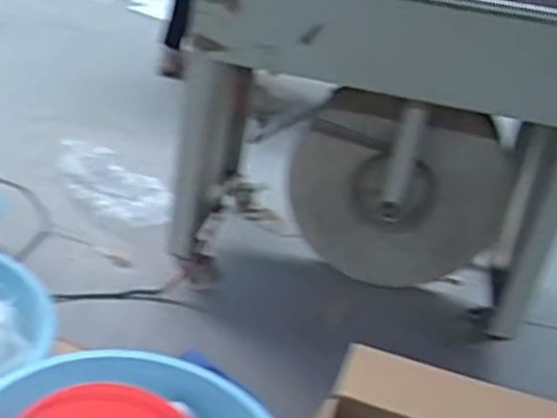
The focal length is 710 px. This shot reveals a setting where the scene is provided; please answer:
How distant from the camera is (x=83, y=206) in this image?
1924 millimetres

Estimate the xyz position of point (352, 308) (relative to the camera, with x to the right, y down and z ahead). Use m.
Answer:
(0.167, 0.231, 1.669)

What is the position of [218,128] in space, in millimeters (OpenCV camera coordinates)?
(-141, -188, 1654)

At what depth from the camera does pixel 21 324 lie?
3.040ft

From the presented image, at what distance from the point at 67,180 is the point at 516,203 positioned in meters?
1.169

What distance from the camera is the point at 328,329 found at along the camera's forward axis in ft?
5.230

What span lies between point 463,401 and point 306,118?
716 millimetres

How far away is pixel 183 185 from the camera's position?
162.7 centimetres

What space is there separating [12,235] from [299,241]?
2.380 feet

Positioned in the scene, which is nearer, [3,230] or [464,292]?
[3,230]

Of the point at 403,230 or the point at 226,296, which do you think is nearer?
the point at 226,296

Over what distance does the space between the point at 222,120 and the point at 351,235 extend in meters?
0.431

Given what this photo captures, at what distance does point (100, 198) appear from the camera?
6.197 ft

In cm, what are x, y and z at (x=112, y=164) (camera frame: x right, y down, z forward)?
(-47.0, -12.7, 197.6)

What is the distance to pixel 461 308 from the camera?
5.843 ft

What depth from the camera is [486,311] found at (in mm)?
1744

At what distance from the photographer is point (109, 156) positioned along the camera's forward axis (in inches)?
78.09

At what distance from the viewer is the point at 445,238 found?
1777 mm

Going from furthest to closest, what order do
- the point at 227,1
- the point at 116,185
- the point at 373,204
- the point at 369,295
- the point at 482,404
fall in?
1. the point at 116,185
2. the point at 369,295
3. the point at 373,204
4. the point at 227,1
5. the point at 482,404

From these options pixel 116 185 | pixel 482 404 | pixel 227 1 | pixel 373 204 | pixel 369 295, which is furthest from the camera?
pixel 116 185

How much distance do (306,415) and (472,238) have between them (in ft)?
1.953

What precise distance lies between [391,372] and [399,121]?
56.8cm

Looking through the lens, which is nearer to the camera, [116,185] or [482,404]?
[482,404]
